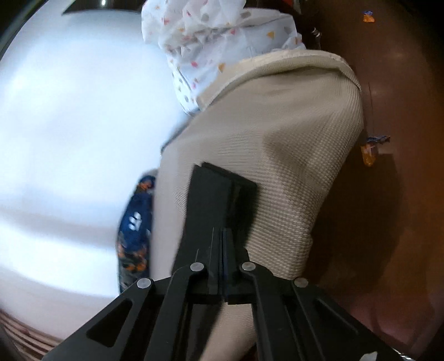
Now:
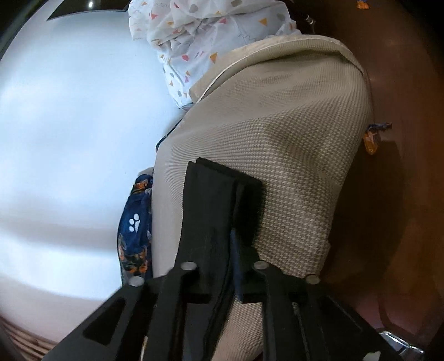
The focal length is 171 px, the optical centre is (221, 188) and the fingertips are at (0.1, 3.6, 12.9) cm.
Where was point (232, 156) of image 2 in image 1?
[231, 161]
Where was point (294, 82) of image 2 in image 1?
[294, 96]
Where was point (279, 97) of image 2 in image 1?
[278, 109]
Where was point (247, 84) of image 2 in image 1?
[250, 95]
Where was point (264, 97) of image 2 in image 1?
[264, 108]
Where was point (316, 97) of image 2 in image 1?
[311, 110]
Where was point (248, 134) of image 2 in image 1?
[247, 142]
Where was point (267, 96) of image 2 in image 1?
[268, 108]
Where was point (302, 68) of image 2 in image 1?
[302, 82]
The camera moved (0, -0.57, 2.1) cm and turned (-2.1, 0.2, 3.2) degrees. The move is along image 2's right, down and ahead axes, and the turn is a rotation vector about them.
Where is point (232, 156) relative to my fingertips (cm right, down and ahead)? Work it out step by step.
Match in image 1: (231, 161)
Lens distortion: small
Corrected for the turn = (231, 161) rotated by (2.1, -0.2, -3.2) degrees = (229, 154)
Shift in x = 229 - 232 = -3 px, too small to triangulate
Estimated depth ≈ 16.0 cm
Right of the camera = (x - centre x) * depth / focal length = (232 - 221) * 16.0 / 171 = 1.0 cm
Down from the camera = (y - centre y) * depth / focal length = (156 - 188) * 16.0 / 171 = -3.0 cm
Offset = (right, down, depth) - fingertips = (1.0, -3.0, 16.0) - (0.1, 3.6, 12.9) = (0.9, -6.6, 3.1) cm
Between the fingers? no
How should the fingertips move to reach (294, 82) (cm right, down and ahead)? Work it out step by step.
Match in image 1: (294, 96)
Lens distortion: too large to triangulate
Estimated depth ≈ 18.6 cm
Right of the camera ≈ 10.1 cm
Down from the camera ≈ -14.6 cm
Offset = (right, down, depth) - fingertips = (10.1, -14.6, 18.6) - (0.1, 3.6, 12.9) = (10.0, -18.2, 5.7) cm
Between the fingers? no
